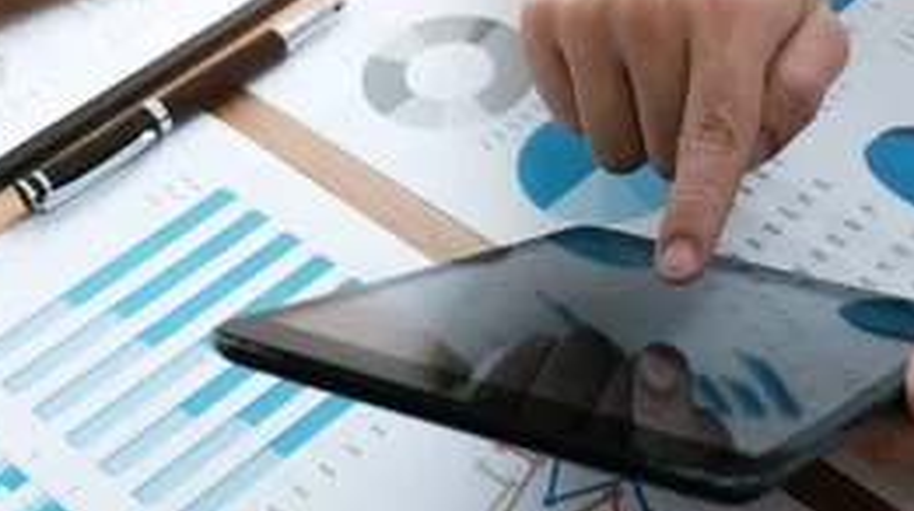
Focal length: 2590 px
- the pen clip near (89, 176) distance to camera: 833 mm
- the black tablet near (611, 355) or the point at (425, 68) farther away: the point at (425, 68)
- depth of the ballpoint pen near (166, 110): 851 mm
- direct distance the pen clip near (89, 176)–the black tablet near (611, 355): 220 mm
